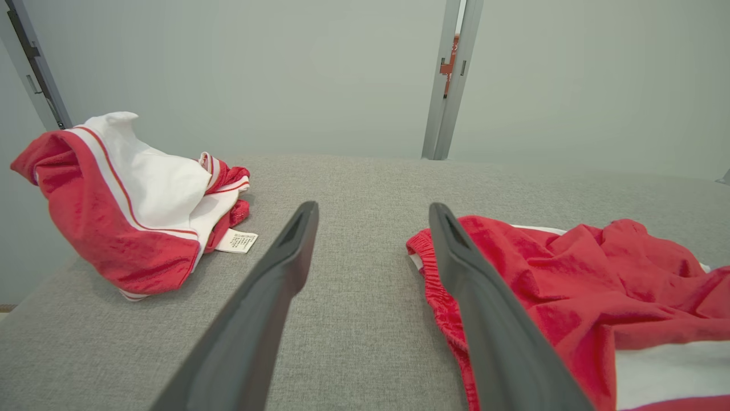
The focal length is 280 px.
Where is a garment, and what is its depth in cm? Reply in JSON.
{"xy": [145, 206], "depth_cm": 23.4}
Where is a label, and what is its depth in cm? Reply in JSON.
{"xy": [236, 241], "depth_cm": 27.3}
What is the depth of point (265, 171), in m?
0.408
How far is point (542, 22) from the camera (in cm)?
62.3
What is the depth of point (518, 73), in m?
0.681
